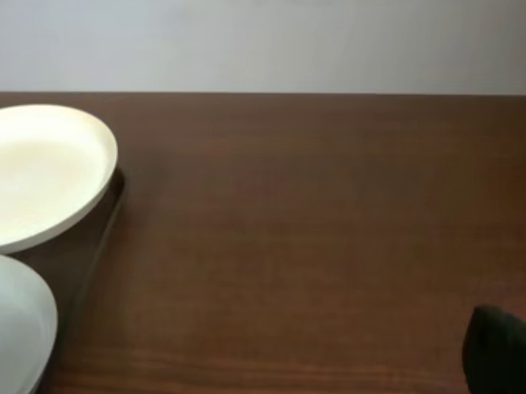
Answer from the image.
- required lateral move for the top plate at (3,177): left
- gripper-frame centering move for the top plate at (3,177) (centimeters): 19.9 to the left; 13.7 down
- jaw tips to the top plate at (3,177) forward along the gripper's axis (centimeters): 31.5
